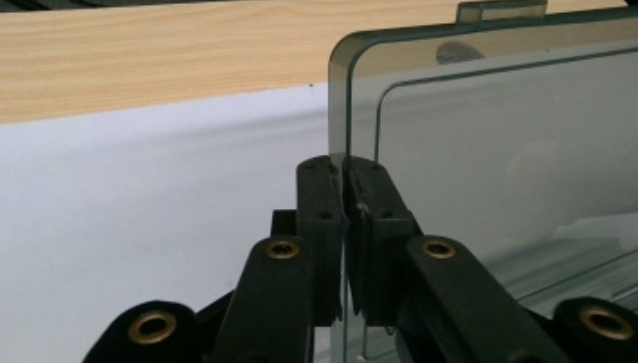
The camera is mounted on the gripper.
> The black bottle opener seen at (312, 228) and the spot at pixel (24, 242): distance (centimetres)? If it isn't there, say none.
none
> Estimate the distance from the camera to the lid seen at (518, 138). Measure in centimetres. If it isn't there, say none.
15.4 centimeters
